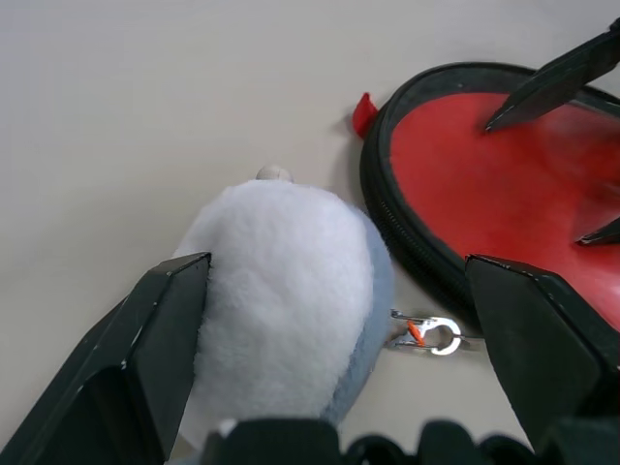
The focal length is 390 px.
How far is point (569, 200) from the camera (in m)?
0.20
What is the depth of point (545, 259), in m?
0.17
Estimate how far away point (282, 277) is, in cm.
8.8
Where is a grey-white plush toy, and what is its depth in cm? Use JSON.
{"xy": [291, 291], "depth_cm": 8.7}
